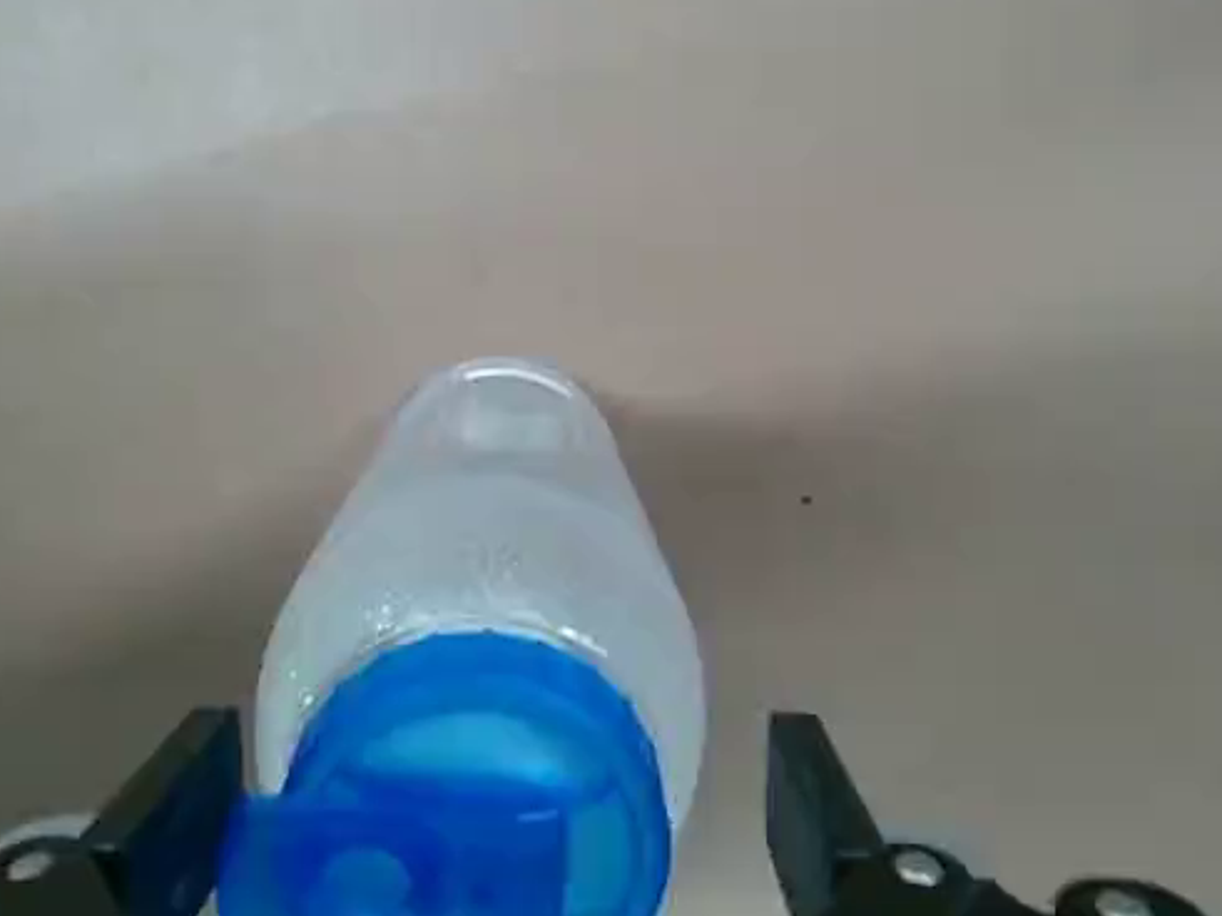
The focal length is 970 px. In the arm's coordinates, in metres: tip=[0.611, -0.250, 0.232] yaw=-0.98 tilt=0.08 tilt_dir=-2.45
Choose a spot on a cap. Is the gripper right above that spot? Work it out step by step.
Cap: at (461, 830)
Spot straight below the gripper: (510, 732)
Offset right in the picture ≈ -0.005 m
Offset up in the picture ≈ 0.002 m
Picture right, in the arm's axes = (cos(yaw), sin(yaw)) = (cos(-0.98), sin(-0.98)) = (0.557, -0.830)
Picture up, in the arm's axes = (-sin(yaw), cos(yaw)) = (0.830, 0.557)
Move = offset right × picture right + offset up × picture up = -0.005 × (0.557, -0.830) + 0.002 × (0.830, 0.557) = (-0.001, 0.005) m
New position = tip + move = (0.611, -0.250) + (-0.001, 0.005) = (0.610, -0.245) m
Length of the move = √((-0.001)² + 0.005²) = 0.005 m
Lined up (within 0.02 m)? 0.005 < 0.02, so yes
